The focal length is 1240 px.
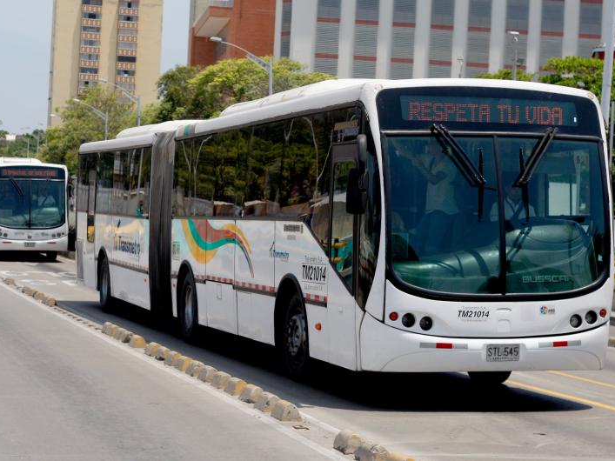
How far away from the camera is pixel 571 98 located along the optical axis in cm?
1261

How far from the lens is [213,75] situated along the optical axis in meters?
72.4

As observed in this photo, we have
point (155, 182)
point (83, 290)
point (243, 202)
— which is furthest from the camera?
point (83, 290)

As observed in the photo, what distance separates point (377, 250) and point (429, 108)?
5.02 ft

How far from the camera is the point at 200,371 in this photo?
14.1 meters

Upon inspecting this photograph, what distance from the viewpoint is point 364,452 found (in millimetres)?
9088

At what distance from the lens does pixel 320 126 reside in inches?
529

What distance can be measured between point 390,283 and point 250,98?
5743cm

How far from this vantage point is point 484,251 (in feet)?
38.9

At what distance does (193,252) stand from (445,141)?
6.75 m

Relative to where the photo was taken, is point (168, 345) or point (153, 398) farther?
point (168, 345)

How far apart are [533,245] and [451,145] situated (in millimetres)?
1240

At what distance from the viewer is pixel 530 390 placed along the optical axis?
45.4 ft

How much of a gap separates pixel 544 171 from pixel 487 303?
1.48 m

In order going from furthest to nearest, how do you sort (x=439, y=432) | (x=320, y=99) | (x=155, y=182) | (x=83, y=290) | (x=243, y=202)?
(x=83, y=290)
(x=155, y=182)
(x=243, y=202)
(x=320, y=99)
(x=439, y=432)

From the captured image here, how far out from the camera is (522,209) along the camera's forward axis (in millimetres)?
11968

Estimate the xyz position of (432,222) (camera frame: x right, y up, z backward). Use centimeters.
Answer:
(119, 8, -1182)

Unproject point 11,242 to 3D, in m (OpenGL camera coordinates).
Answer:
(-9.79, -0.39, -40.87)

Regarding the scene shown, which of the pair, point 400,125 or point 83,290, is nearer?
point 400,125

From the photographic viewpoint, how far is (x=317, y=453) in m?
9.54

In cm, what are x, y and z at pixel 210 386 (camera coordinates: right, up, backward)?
(-106, -169, -1345)

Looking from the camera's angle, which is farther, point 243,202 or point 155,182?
point 155,182

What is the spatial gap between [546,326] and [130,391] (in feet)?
14.1
